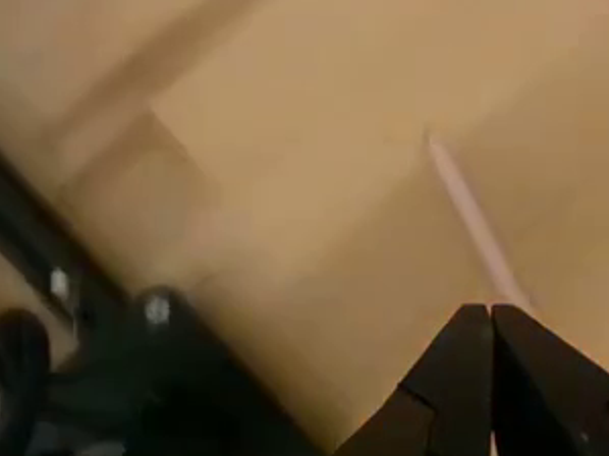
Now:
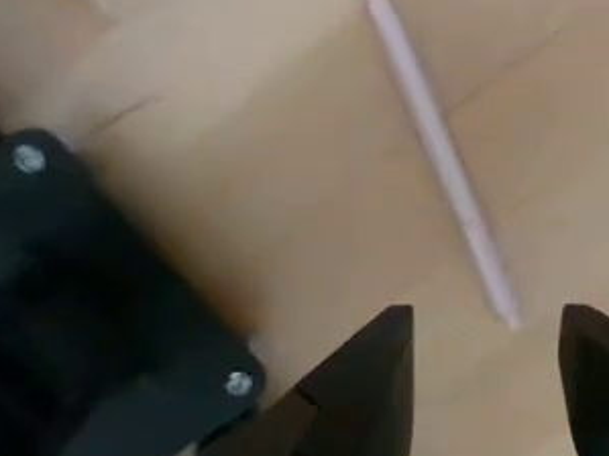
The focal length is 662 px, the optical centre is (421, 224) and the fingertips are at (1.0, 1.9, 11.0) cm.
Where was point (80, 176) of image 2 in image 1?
[197, 323]
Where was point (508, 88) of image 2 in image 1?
[555, 220]
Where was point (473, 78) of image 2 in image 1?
[525, 215]
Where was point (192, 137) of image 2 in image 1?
[286, 284]
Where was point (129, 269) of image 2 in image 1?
[238, 403]
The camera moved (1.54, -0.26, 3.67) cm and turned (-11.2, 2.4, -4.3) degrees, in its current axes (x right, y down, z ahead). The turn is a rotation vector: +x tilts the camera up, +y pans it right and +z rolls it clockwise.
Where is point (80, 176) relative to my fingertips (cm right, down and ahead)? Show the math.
In image 1: (197, 323)
Lens distortion: small
Corrected for the turn = (197, 323) rotated by (11.2, -2.4, 4.3) degrees = (165, 175)
Shift in x = 165 - 80 = 85 px
Pixels from centre = 165 - 421 = -256 px
Depth = (focal length * move right - pixels from centre * move ahead) / shift = (662 * 1.54 - (-256) * 3.67) / 85 = (1019.48 - (-939.52)) / 85 = 1959 / 85 = 23.0 cm
Right of the camera = (x - centre x) * depth / focal length = (80 - 421) * 23.0 / 662 = -11.8 cm
Down from the camera = (y - centre y) * depth / focal length = (176 - 224) * 23.0 / 662 = -1.7 cm
From the fingertips = (right, down, depth) - fingertips = (-11.8, -1.7, 23.0) - (1.0, 1.9, 11.0) = (-12.8, -3.6, 12.0) cm
Between the fingers? no
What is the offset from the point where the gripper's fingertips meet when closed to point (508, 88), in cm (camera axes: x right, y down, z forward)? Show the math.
In image 1: (555, 220)
Lens distortion: small
Corrected for the turn = (555, 220) rotated by (11.2, -2.4, 4.3) degrees = (533, 99)
Shift in x = 533 - 508 = 25 px
Pixels from centre = 533 - 421 = 112 px
Depth = (focal length * move right - pixels from centre * move ahead) / shift = (662 * 1.54 - 112 * 3.67) / 25 = (1019.48 - 411.04) / 25 = 608.44 / 25 = 24.3 cm
Right of the camera = (x - centre x) * depth / focal length = (508 - 421) * 24.3 / 662 = 3.2 cm
Down from the camera = (y - centre y) * depth / focal length = (88 - 224) * 24.3 / 662 = -5.0 cm
From the fingertips = (right, down, depth) - fingertips = (3.2, -5.0, 24.3) - (1.0, 1.9, 11.0) = (2.2, -6.9, 13.3) cm
Between the fingers? no
